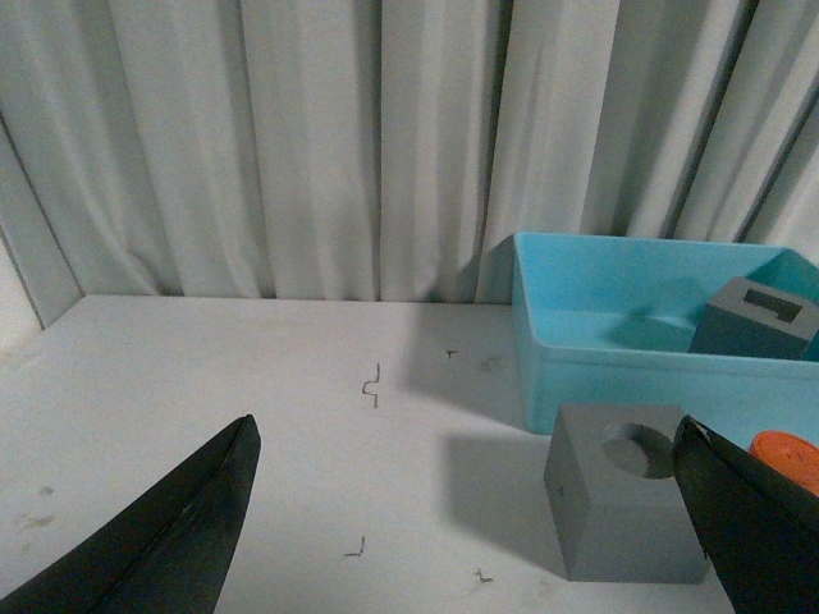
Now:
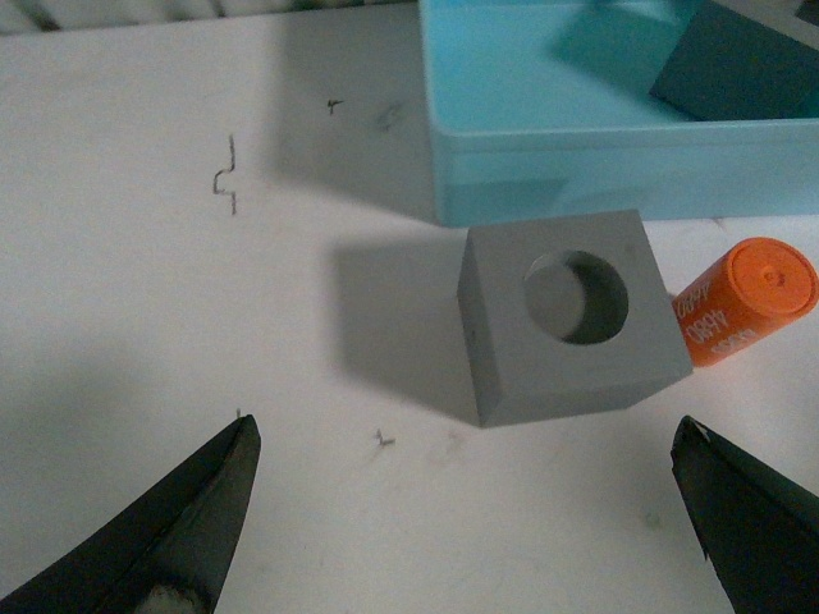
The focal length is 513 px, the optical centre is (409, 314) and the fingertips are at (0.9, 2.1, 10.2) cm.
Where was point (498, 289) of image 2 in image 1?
[582, 438]
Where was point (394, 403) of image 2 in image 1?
[493, 550]
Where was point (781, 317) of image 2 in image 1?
[806, 481]
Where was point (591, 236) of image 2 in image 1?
[648, 416]
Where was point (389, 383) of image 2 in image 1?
[489, 534]
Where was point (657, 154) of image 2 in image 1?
[694, 378]
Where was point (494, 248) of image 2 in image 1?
[578, 415]
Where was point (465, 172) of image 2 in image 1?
[552, 379]
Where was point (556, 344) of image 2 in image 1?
[627, 475]
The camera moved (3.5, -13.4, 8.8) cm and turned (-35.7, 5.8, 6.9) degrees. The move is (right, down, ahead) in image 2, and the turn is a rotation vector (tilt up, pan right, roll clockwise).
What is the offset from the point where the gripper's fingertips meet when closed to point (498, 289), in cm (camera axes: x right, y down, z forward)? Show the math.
Match in image 1: (582, 438)
Lens distortion: small
Without the rotation = (582, 438) rotated by (35.7, -5.8, -6.9) degrees = (527, 87)
Parallax in y = 87 - 289 = -202 px
Pixels from centre = 87 - 314 = -227 px
Depth = (focal length · move down - pixels from centre · move ahead) / parallax = (513 · (-13.4) - (-227) · 8.8) / (-202) = (-6874.2 - (-1997.6)) / (-202) = -4876.6 / (-202) = 24.1 cm
Right of the camera = (x - centre x) · depth / focal length = (498 - 409) · 24.1 / 513 = 4.2 cm
Down from the camera = (y - centre y) · depth / focal length = (289 - 314) · 24.1 / 513 = -1.2 cm
From the fingertips = (right, down, depth) - fingertips = (4.2, -1.2, 24.1) - (0.9, 2.1, 10.2) = (3.3, -3.3, 13.9) cm
Between the fingers? no
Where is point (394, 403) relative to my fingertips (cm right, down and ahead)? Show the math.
Match in image 1: (493, 550)
Lens distortion: small
Without the rotation = (493, 550) rotated by (35.7, -5.8, -6.9) degrees = (441, 206)
Parallax in y = 206 - 403 = -197 px
Pixels from centre = 206 - 314 = -108 px
Depth = (focal length · move down - pixels from centre · move ahead) / parallax = (513 · (-13.4) - (-108) · 8.8) / (-197) = (-6874.2 - (-950.4)) / (-197) = -5923.8 / (-197) = 30.1 cm
Right of the camera = (x - centre x) · depth / focal length = (394 - 409) · 30.1 / 513 = -0.9 cm
Down from the camera = (y - centre y) · depth / focal length = (403 - 314) · 30.1 / 513 = 5.2 cm
From the fingertips = (right, down, depth) - fingertips = (-0.9, 5.2, 30.1) - (0.9, 2.1, 10.2) = (-1.8, 3.1, 19.9) cm
Between the fingers? no
